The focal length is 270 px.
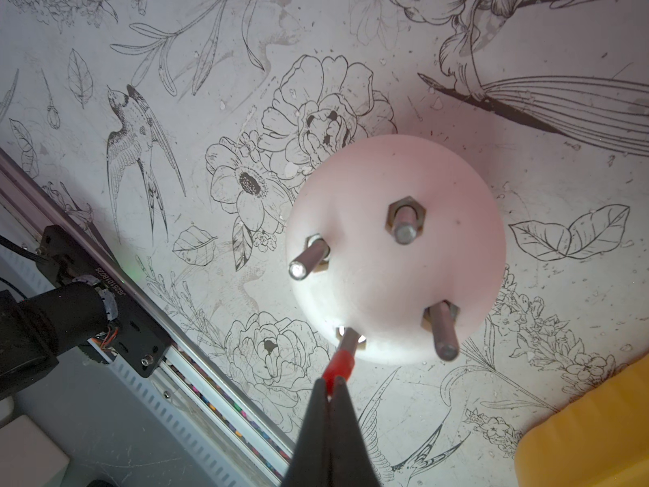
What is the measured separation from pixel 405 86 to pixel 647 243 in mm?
183

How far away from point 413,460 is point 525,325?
0.162 metres

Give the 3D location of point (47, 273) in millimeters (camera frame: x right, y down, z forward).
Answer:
(-341, 34, 342)

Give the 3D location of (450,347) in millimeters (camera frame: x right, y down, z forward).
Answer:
(41, 32, 90)

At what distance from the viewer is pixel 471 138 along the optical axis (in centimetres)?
18.7

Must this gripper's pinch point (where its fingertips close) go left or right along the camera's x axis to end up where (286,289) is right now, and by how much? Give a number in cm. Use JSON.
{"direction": "left", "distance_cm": 3.8}

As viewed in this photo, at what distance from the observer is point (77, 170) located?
1.000 ft

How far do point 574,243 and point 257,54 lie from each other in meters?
0.266

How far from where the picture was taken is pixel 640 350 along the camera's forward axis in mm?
188

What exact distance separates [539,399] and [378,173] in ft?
0.753

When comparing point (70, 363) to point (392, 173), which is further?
point (70, 363)

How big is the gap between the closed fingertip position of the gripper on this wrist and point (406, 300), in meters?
0.043

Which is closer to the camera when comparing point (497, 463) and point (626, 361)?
point (626, 361)

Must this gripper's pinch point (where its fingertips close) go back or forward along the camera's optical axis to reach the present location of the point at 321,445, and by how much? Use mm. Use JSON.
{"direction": "back", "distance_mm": 29}

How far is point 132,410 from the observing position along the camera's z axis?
37.8cm

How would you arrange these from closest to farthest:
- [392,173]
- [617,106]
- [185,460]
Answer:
[392,173] → [617,106] → [185,460]

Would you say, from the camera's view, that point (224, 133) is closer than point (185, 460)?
Yes

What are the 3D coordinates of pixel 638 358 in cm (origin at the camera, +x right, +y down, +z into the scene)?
(21.8, 7.5, 18.9)

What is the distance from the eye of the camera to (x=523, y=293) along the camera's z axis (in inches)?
7.93

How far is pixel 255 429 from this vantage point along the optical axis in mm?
319

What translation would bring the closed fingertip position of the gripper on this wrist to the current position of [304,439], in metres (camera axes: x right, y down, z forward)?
(-0.007, -0.003, -0.027)

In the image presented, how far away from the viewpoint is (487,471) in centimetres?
24.5

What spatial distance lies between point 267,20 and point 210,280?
0.731 ft

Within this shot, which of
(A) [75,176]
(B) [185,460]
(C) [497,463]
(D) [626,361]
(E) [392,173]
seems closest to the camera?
(E) [392,173]

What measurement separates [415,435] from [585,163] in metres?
0.245

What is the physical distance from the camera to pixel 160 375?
0.341 meters

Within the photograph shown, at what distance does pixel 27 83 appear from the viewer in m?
0.295
